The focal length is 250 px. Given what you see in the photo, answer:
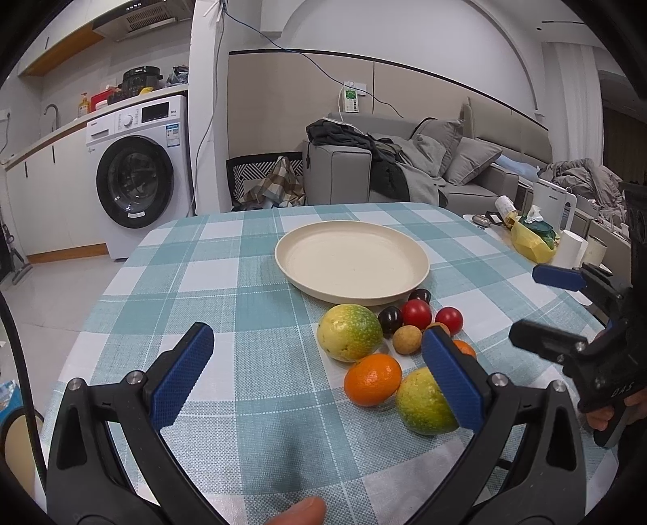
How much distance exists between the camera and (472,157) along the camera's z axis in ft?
4.113

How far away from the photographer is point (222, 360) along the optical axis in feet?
0.619

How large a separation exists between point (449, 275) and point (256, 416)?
29.4 cm

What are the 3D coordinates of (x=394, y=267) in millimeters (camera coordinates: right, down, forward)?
(105, 19, 320)

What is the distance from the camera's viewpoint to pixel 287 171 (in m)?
1.564

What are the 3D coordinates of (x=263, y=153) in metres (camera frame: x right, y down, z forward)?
(-0.347, -0.662, 1.545)

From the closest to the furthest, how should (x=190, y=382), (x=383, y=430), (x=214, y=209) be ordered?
(x=190, y=382), (x=383, y=430), (x=214, y=209)

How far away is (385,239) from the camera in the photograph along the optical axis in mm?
372

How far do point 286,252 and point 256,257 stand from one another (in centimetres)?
4.9

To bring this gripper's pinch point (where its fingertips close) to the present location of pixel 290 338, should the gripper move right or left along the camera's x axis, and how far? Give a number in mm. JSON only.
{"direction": "left", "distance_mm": 22}

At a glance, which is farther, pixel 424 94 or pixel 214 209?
pixel 424 94

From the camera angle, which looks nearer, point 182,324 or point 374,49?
point 182,324

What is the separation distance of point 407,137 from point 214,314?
1793mm

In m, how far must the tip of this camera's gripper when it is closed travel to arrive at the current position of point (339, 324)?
0.051

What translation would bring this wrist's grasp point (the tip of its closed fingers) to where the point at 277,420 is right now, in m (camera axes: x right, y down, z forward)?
(-0.027, 0.083, 0.014)

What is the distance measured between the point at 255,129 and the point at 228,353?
1610 millimetres

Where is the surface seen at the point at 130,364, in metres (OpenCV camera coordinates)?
(-0.172, 0.104, 0.165)

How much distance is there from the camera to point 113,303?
0.233 meters

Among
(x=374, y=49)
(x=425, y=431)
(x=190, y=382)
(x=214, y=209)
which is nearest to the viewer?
(x=190, y=382)

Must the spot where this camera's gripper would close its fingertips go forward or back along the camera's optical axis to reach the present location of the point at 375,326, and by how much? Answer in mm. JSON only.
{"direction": "forward", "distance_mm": 48}

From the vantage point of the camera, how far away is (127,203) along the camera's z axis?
995 mm

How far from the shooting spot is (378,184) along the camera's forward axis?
1060mm

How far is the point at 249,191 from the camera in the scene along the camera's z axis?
1.613m

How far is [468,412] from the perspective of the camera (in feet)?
0.199

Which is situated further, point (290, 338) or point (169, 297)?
point (169, 297)

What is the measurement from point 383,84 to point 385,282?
1.756 meters

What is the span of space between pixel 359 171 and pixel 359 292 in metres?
0.844
